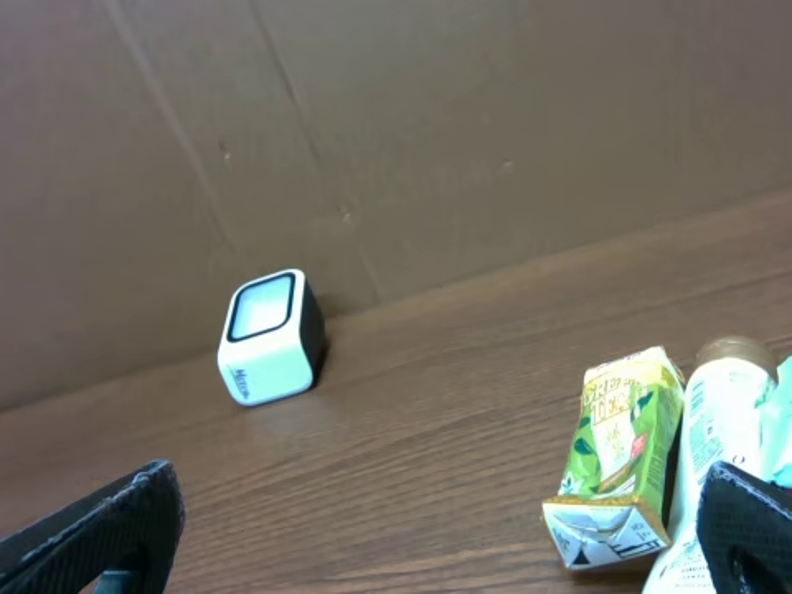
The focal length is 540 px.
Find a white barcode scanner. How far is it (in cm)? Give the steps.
Position in the image: (271, 345)
Endpoints: (218, 356), (322, 321)
Size in the image = sqrt((322 - 218)**2 + (356 - 321)**2) = 110 px
Physical size ~ 10.9 cm
Distance from the camera = focal length * physical size / size in the image = 540 * 10.9 / 110 = 53.5 cm
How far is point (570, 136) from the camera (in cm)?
55.8
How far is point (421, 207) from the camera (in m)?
0.606
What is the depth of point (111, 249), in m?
0.666
